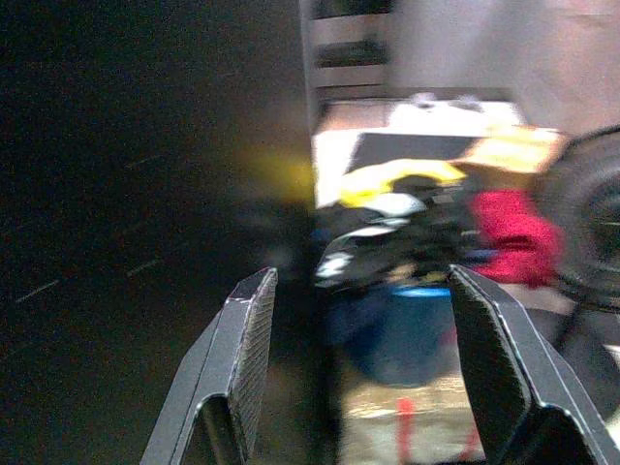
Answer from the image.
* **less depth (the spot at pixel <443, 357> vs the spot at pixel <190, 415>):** The spot at pixel <190, 415>.
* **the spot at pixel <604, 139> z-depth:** 623 mm.
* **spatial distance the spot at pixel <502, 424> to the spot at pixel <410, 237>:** 413 mm.
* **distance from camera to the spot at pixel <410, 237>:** 480 mm.
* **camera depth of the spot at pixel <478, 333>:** 88 mm.
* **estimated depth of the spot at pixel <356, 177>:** 648 mm.
